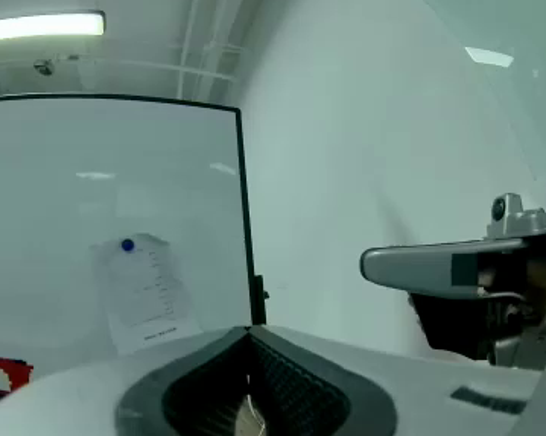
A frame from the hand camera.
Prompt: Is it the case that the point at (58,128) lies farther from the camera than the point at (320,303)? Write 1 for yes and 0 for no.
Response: 0

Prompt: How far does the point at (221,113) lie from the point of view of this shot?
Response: 0.752m

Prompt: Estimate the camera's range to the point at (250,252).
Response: 0.667m

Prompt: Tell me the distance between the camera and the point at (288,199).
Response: 1.382m

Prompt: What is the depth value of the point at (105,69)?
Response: 2.072m

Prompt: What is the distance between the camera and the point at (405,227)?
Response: 0.735m

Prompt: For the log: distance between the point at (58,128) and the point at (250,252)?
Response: 0.708m

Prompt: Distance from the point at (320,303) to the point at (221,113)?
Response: 0.932m

